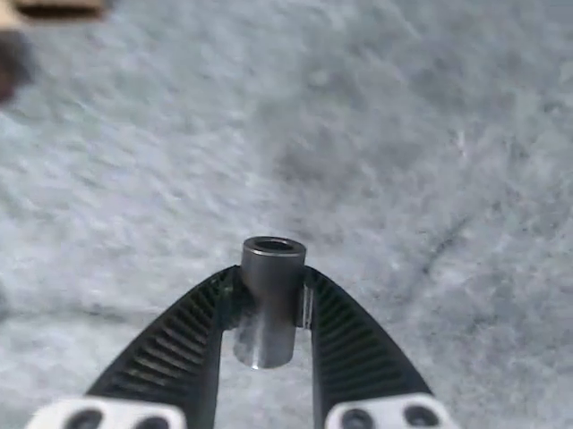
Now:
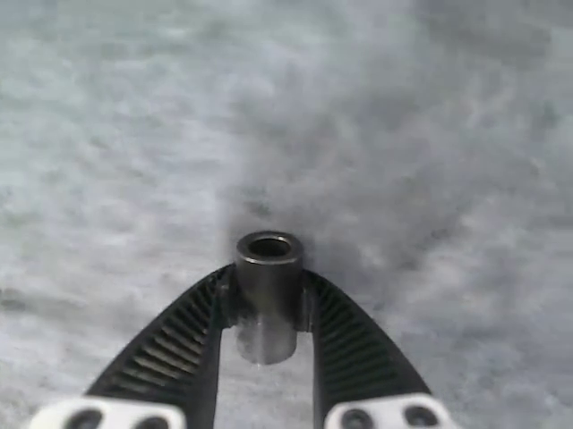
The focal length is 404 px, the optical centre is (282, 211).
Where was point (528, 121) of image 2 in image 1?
[512, 149]
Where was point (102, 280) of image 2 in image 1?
[176, 289]
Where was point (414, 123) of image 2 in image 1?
[420, 155]
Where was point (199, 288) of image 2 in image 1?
on the gripper
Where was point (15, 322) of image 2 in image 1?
[106, 326]
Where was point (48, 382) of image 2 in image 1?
hidden
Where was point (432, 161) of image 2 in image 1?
[437, 183]
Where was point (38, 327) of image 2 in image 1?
[124, 330]
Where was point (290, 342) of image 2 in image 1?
on the gripper
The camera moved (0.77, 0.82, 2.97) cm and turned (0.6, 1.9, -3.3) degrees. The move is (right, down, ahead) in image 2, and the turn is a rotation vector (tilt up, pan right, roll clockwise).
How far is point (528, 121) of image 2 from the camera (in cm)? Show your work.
In image 1: (512, 149)
Lens distortion: small
Corrected for the turn = (512, 149) rotated by (-0.6, -1.9, 3.3) degrees = (497, 167)
Parallax in y = 167 - 121 = 46 px
Pixels from centre = 167 - 211 = -44 px
Depth = (focal length * move down - pixels from centre * move ahead) / parallax = (404 * 0.82 - (-44) * 2.97) / 46 = (331.28 - (-130.68)) / 46 = 461.96 / 46 = 10.0 cm
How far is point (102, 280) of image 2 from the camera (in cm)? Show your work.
In image 1: (176, 289)
Lens distortion: small
Corrected for the turn = (176, 289) rotated by (-0.6, -1.9, 3.3) degrees = (157, 287)
Parallax in x = 157 - 102 = 55 px
Pixels from centre = 157 - 282 = -125 px
Depth = (focal length * move right - pixels from centre * move ahead) / parallax = (404 * 0.77 - (-125) * 2.97) / 55 = (311.08 - (-371.25)) / 55 = 682.33 / 55 = 12.4 cm
